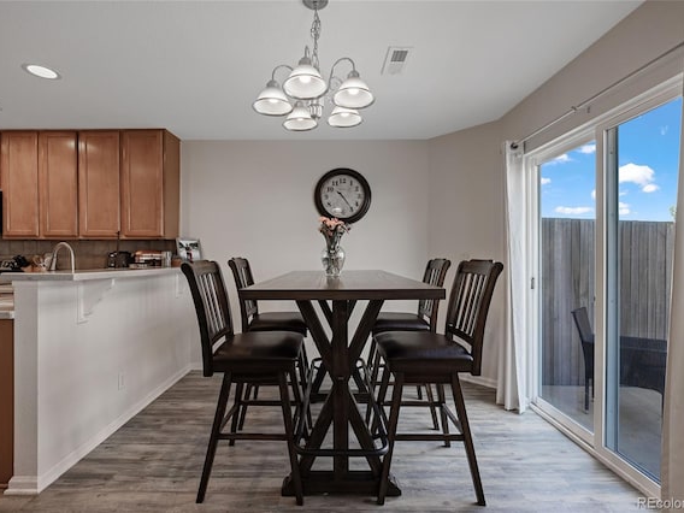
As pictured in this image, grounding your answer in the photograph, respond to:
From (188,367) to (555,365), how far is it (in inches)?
132

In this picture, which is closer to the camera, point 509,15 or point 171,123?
point 509,15

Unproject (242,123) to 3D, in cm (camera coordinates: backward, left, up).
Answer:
(-360, 92, 123)

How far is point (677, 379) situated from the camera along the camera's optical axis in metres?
1.60

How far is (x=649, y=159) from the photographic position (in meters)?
2.08

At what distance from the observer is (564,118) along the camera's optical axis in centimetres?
256

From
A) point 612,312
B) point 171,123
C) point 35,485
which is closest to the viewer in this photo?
point 35,485

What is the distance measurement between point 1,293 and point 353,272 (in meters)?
3.34

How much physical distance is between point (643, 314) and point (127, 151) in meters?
4.23

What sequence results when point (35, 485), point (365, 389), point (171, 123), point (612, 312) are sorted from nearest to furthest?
point (35, 485) → point (612, 312) → point (365, 389) → point (171, 123)

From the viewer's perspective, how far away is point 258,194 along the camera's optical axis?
412 cm

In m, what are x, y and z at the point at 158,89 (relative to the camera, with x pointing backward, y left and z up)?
(-2.84, 1.35, 1.22)

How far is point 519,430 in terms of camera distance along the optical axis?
2.67 meters

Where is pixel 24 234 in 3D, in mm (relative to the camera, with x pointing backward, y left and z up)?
(-3782, 3138, 220)

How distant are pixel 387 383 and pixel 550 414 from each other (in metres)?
1.41

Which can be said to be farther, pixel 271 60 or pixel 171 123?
pixel 171 123

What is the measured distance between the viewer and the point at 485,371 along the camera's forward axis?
3636 mm

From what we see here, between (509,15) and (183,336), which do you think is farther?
(183,336)

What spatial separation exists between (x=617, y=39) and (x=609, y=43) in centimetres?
5

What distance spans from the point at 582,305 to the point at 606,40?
5.13ft

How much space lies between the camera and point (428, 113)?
11.1 ft

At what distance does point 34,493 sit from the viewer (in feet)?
6.16

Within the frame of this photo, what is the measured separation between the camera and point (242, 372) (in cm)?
178
